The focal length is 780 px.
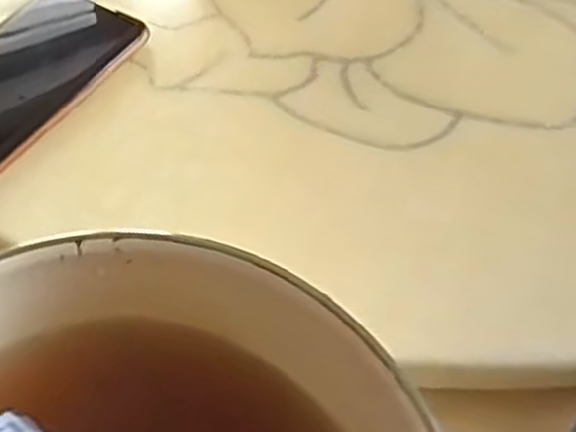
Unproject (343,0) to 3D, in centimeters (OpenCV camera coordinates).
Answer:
(2.9, -11.6, 42.1)

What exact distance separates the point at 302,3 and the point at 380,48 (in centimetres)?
5.2

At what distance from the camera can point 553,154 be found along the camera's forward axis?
0.36m

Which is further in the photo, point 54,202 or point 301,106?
point 301,106

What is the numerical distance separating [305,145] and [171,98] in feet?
0.23

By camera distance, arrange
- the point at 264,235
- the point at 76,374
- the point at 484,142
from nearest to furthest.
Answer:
1. the point at 76,374
2. the point at 264,235
3. the point at 484,142

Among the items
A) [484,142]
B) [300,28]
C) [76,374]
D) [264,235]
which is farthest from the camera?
[300,28]

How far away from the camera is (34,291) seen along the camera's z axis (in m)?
0.28

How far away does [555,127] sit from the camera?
1.226 feet

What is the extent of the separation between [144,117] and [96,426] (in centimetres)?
14.9

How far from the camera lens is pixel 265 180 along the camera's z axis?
34.5 centimetres

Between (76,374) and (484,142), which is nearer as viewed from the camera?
(76,374)

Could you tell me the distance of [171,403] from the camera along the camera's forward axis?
288mm

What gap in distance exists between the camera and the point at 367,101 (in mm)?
380

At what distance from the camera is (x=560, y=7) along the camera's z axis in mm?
421

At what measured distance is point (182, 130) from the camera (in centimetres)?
36.3

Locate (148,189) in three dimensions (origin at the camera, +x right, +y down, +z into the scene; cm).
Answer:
(-6.3, -1.2, 34.5)

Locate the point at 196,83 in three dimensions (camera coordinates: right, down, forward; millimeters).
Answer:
(-46, -66, 381)

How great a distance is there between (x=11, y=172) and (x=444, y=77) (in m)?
0.21

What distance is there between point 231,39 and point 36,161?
0.12 m

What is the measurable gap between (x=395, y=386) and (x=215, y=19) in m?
0.23

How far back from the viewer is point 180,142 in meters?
0.36
